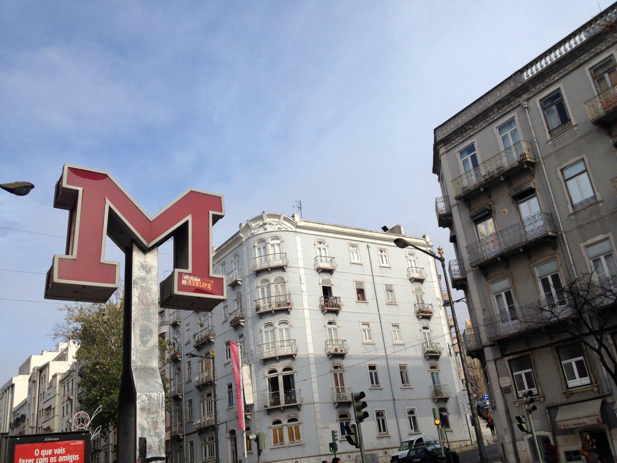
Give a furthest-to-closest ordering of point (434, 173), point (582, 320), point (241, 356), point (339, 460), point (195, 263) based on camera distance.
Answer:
point (241, 356) → point (434, 173) → point (582, 320) → point (339, 460) → point (195, 263)

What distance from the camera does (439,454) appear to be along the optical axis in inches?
1174

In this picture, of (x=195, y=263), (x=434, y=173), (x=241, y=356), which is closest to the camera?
(x=195, y=263)

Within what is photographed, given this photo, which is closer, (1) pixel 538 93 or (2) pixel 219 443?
(1) pixel 538 93

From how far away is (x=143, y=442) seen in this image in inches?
416

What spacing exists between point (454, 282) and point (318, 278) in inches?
631

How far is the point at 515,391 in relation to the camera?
2317 centimetres

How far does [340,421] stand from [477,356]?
15.6 metres

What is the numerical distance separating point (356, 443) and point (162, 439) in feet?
24.5

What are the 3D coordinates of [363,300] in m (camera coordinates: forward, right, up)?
(44.03, 4.76, -5.90)

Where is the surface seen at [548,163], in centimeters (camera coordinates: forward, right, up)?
(2364, 1111, 313)

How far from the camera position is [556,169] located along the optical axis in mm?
23281

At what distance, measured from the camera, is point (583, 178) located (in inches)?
882

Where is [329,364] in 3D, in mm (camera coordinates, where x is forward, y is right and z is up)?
(39781, 1610, -10330)

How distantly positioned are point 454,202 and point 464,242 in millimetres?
2376

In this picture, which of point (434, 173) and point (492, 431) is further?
point (492, 431)

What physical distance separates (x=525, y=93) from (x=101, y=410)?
34.4m

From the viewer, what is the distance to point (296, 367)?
127 ft

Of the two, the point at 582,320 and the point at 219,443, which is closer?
the point at 582,320

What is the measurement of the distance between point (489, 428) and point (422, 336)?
14.0 m

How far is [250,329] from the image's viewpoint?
40531mm

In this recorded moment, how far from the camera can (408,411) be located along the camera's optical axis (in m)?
41.4

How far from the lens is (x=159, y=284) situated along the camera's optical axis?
14094 millimetres
